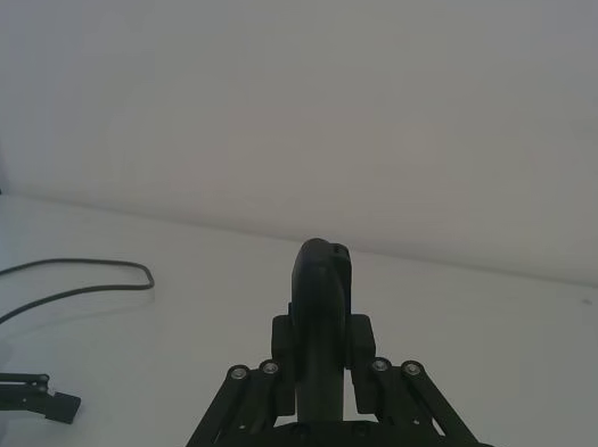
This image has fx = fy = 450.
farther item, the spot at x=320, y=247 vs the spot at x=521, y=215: The spot at x=521, y=215
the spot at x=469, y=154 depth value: 478 mm
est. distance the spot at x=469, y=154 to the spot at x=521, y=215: 89 mm
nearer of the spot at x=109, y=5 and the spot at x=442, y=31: The spot at x=442, y=31
